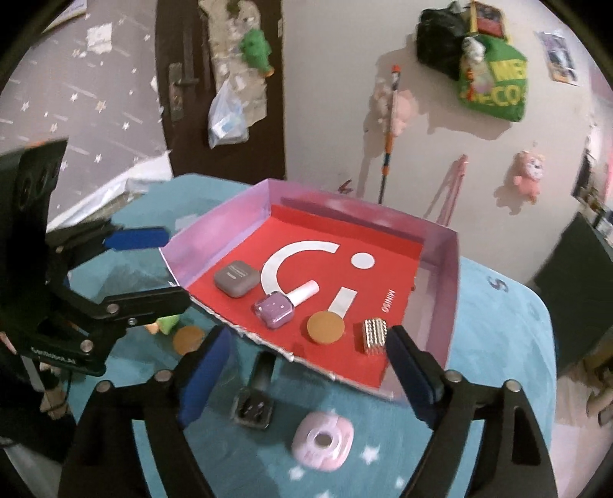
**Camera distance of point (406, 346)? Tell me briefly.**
Maybe 9 centimetres.

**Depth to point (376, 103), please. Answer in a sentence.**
The depth is 91 centimetres.

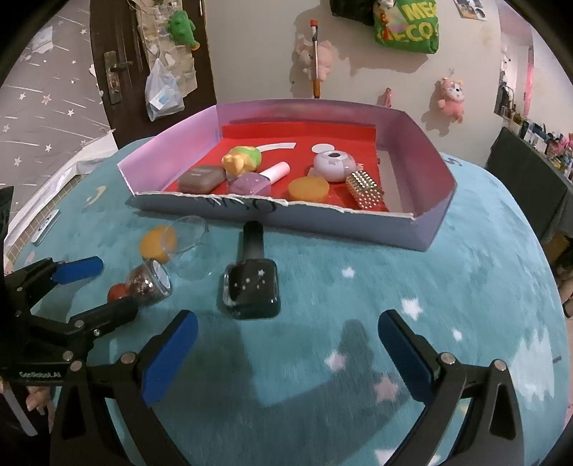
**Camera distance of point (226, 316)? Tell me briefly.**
Maybe 14 centimetres.

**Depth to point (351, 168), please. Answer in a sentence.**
The depth is 21 centimetres.

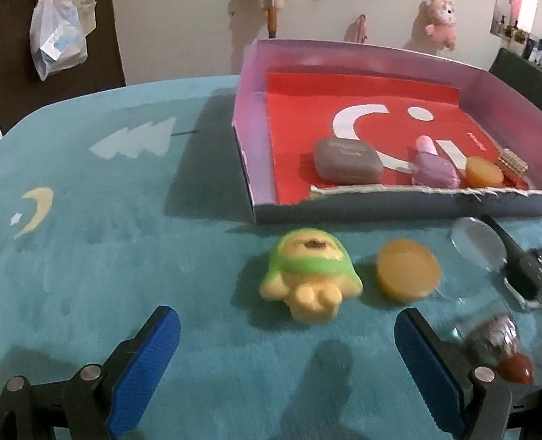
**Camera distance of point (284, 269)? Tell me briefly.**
Maybe 13 centimetres.

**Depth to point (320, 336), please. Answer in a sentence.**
The depth is 14 centimetres.

